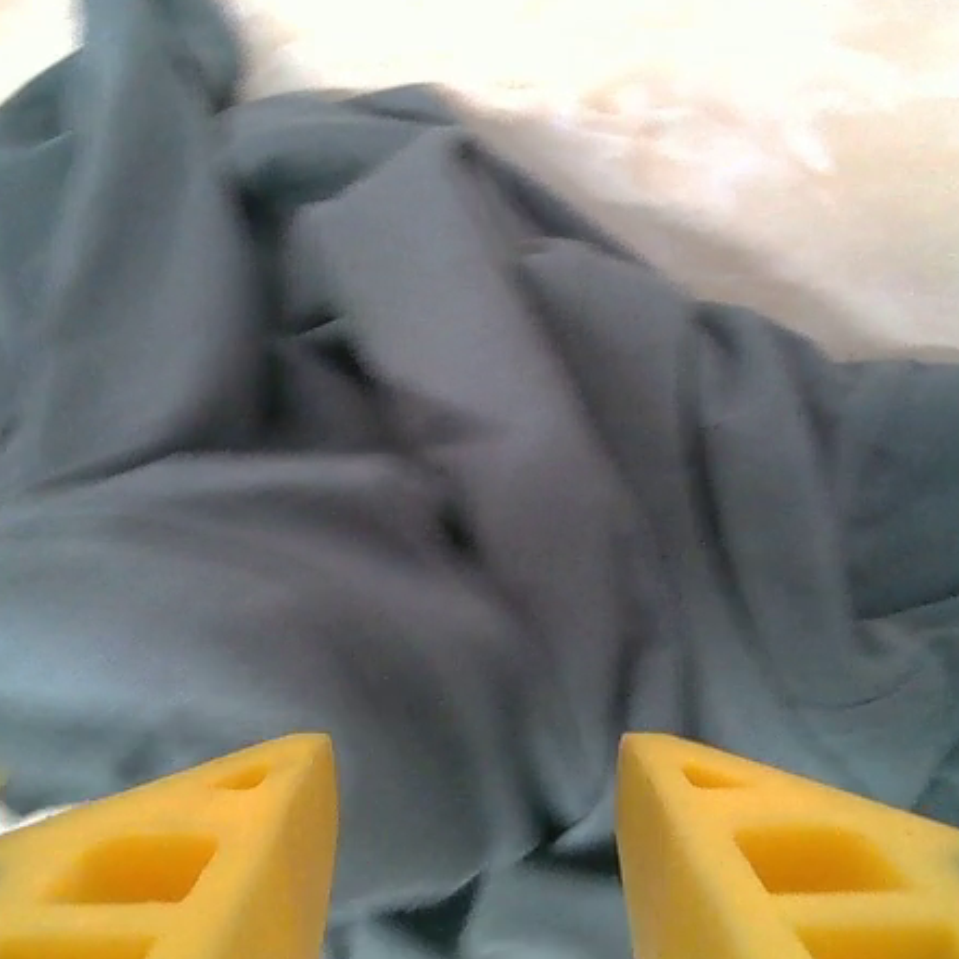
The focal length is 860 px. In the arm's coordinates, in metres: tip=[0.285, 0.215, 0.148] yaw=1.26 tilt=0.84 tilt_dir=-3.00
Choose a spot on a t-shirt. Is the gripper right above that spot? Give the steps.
T-shirt: at (493, 469)
Spot straight below the gripper: (713, 735)
Error right in the picture ≈ -0.022 m
Error up in the picture ≈ 0.051 m
Picture right, in the arm's axes = (cos(yaw), sin(yaw)) = (cos(1.26), sin(1.26)) = (0.306, 0.952)
Picture up, in the arm's axes = (-sin(yaw), cos(yaw)) = (-0.952, 0.306)
Move = error right × picture right + error up × picture up = -0.022 × (0.306, 0.952) + 0.051 × (-0.952, 0.306) = (-0.055, -0.005) m
Target = tip + move = (0.285, 0.215) + (-0.055, -0.005) = (0.230, 0.210) m
Length of the move = √((-0.055)² + (-0.005)²) = 0.055 m
Lined up (within 0.02 m)? 0.055 ≥ 0.02, so no
